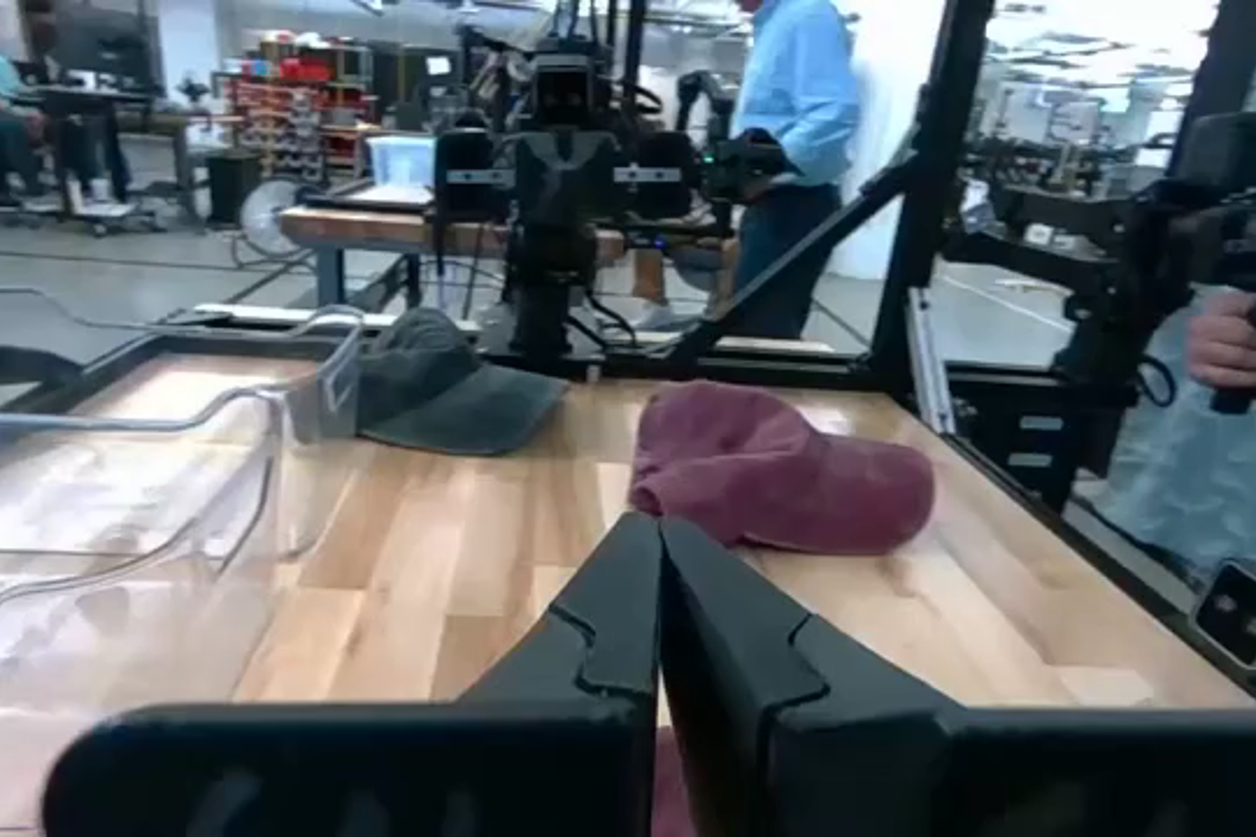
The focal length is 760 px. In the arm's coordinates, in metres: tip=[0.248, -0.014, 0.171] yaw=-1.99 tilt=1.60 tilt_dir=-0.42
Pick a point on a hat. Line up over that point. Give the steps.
Hat: pixel (789, 487)
Where the gripper would land: below the image
Error right in the image ~ 0.115 m
Error up in the image ~ 0.329 m
Image right, in the arm's axes = (cos(yaw), sin(yaw)) = (cos(-1.99), sin(-1.99)) = (-0.407, -0.913)
Image up, in the arm's axes = (-sin(yaw), cos(yaw)) = (0.913, -0.407)
Move = error right * image right + error up * image up = 0.115 * (-0.407, -0.913) + 0.329 * (0.913, -0.407) = (0.254, -0.239) m
Goal = tip + move = (0.248, -0.014) + (0.254, -0.239) = (0.502, -0.253) m
Distance to move = sqrt(0.254**2 + (-0.239)**2) = 0.349 m
Already lined up (within 0.02 m)? 0.349 >= 0.02, so no
